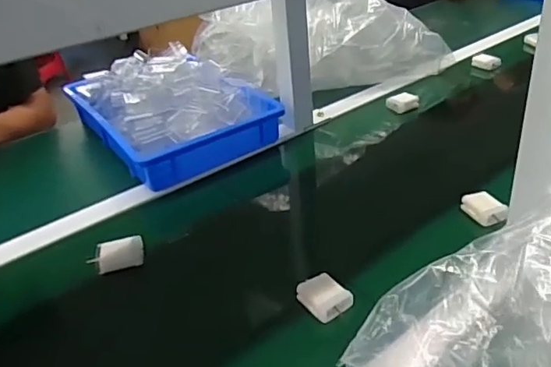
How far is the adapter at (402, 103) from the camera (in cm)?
97.3
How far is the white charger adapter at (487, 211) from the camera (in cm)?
69.1
